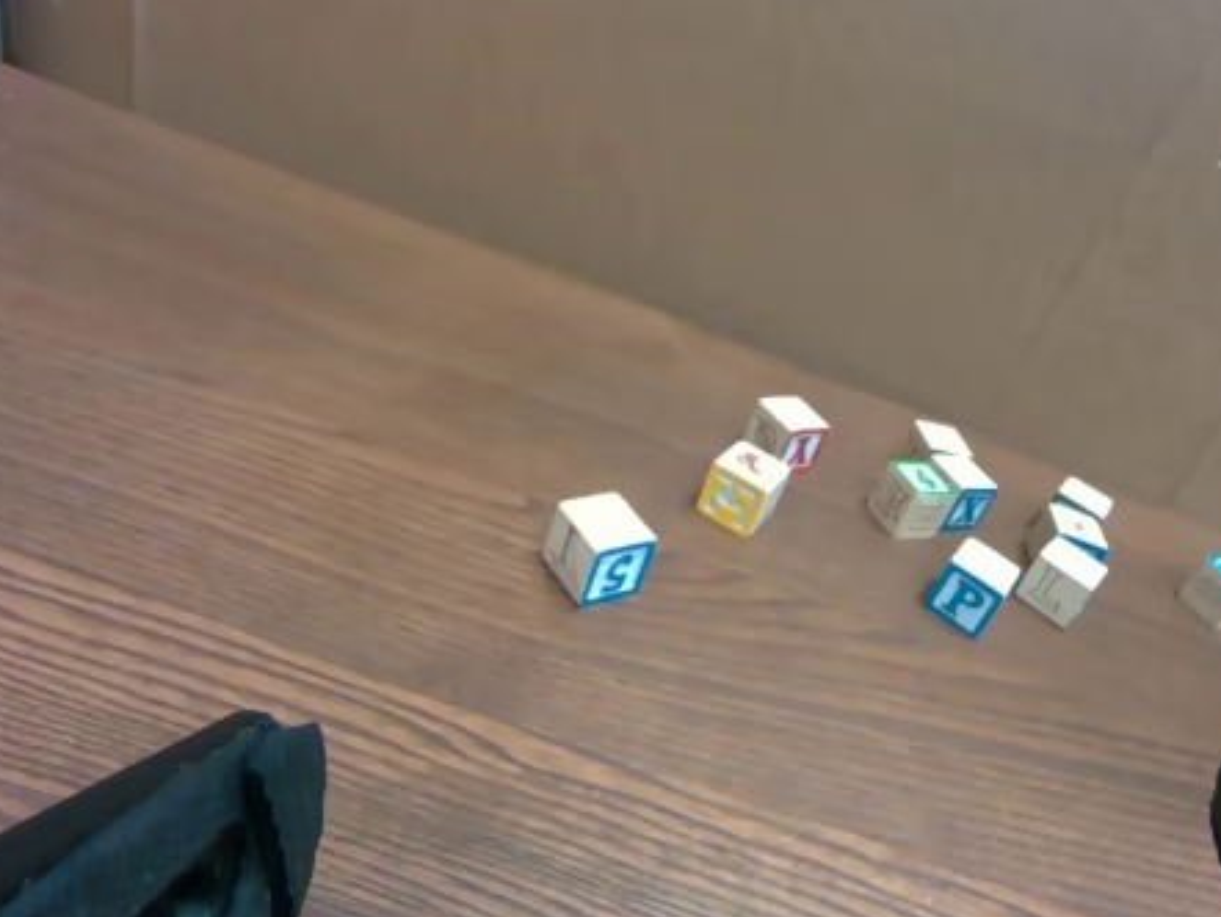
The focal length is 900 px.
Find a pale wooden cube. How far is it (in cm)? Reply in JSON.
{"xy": [600, 548], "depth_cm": 34.0}
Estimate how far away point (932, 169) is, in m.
0.567
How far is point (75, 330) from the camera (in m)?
0.384
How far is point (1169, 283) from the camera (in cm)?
57.9
